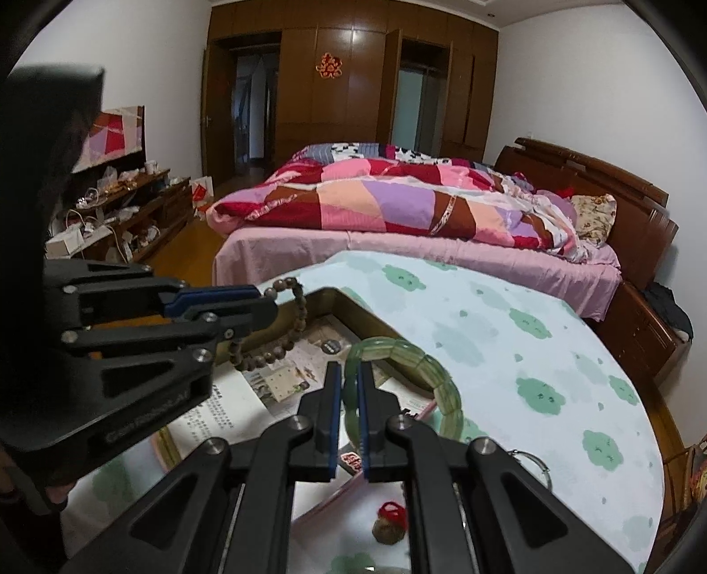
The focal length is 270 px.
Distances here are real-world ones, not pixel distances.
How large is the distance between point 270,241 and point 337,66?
2.833m

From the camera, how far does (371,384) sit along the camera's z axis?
0.328ft

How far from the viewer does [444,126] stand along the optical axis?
2.730 meters

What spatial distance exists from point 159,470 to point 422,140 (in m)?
3.955

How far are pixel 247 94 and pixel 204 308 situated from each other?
16.425 ft

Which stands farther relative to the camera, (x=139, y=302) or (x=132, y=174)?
(x=132, y=174)

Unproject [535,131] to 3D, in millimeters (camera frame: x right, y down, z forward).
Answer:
(1841, -1590, 1955)

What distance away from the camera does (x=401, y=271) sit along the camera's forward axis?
383 millimetres

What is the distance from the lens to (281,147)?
2870 mm

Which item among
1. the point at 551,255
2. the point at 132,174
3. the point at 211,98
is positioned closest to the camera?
the point at 551,255

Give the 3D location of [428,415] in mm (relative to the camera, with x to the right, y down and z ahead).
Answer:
(53, 88, 169)

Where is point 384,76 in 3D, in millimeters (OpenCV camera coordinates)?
(370, -2427, 2433)

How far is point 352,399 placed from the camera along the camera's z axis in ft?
0.359

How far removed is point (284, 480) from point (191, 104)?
3.346m

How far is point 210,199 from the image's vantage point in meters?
2.568

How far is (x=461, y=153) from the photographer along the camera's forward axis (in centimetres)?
294.9

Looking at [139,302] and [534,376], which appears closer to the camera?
[139,302]

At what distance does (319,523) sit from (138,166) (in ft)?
7.502

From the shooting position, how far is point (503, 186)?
134.5cm

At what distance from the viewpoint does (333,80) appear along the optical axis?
2.448 metres

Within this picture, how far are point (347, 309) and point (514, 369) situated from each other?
7.64 inches

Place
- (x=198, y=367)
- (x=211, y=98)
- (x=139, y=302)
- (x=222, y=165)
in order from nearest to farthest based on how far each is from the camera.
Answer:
(x=198, y=367) → (x=139, y=302) → (x=211, y=98) → (x=222, y=165)

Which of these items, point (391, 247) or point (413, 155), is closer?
point (391, 247)
